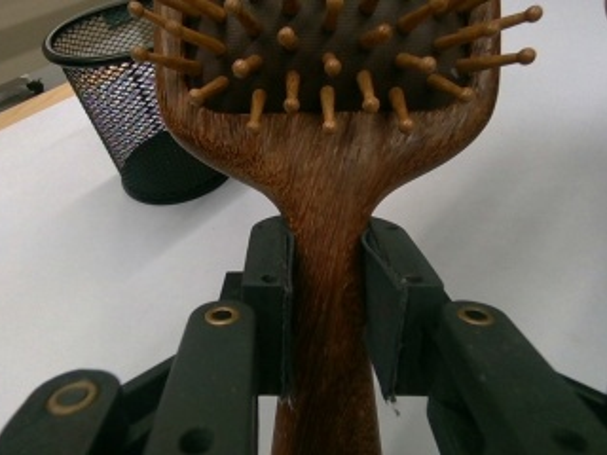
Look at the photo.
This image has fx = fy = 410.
What depth does the camera see the narrow handle at 327,313 at? Give it in millimetres. Number only.
Answer: 88
I'm checking: the spot at pixel 289,270 further than 30 mm from the camera? Yes or no?
Answer: Yes
Is the spot at pixel 247,218 nearer to the camera than the spot at pixel 403,385, or the other way round?
Answer: spot at pixel 403,385
Estimate the distance between the camera and the spot at pixel 112,175. Give it in millimetres. Number only.
Answer: 287
